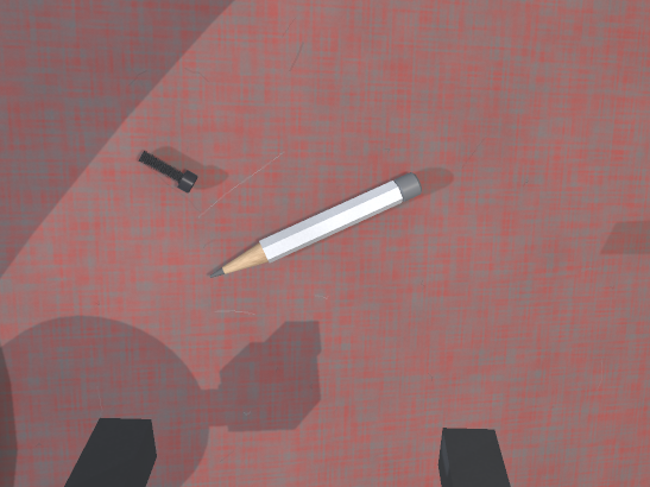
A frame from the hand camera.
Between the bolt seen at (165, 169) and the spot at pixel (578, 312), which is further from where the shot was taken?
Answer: spot at pixel (578, 312)
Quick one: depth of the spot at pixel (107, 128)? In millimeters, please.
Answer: 232
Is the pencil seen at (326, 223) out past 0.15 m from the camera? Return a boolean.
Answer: true
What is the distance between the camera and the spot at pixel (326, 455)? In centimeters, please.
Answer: 27.1
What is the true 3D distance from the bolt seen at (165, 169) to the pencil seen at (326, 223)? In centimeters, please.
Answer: 6.3
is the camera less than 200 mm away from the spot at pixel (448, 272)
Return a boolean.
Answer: false
